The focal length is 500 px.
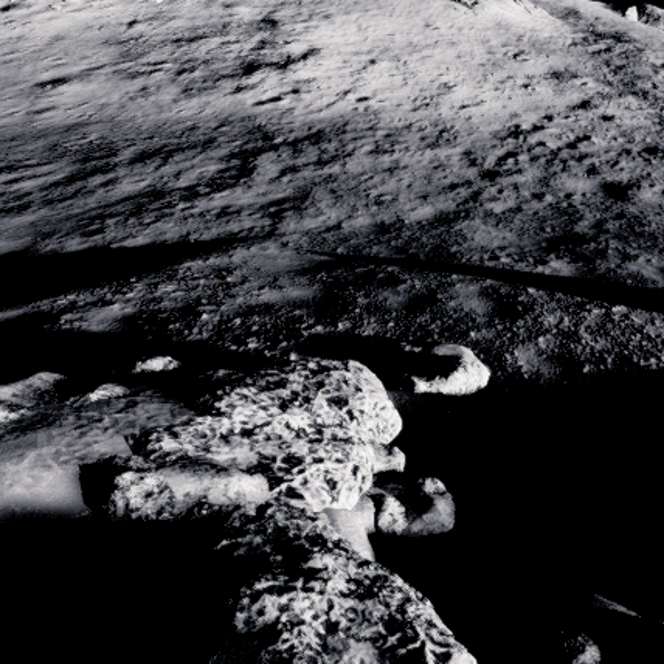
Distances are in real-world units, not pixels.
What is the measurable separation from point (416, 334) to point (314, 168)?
924 centimetres

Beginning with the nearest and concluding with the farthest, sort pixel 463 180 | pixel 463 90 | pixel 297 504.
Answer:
pixel 297 504 < pixel 463 180 < pixel 463 90

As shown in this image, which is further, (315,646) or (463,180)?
(463,180)

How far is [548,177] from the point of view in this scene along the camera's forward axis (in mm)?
12761

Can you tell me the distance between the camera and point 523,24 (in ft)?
119

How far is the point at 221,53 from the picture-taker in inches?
907

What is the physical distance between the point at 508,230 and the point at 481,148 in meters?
6.93

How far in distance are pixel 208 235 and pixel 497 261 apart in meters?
5.20

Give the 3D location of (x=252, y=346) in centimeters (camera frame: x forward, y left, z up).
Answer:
(476, 74, -15)

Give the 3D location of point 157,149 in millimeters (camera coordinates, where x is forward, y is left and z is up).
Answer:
(14405, 4669, 4892)

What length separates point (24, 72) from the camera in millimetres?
20233

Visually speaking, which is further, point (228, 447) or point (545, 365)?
point (545, 365)

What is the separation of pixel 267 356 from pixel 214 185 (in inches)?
346

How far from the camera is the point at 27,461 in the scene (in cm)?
215

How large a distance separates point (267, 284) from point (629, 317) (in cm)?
448

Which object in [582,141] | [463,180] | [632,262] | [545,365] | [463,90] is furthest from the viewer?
[463,90]

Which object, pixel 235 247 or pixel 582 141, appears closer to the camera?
pixel 235 247

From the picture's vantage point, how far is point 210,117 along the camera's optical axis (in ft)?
56.5

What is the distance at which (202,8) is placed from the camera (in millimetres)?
27960

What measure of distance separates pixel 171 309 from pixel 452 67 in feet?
79.5

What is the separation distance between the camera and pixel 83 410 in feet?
8.36

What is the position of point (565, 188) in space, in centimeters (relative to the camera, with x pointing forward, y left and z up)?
(1198, -575, 350)

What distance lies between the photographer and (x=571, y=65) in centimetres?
2779
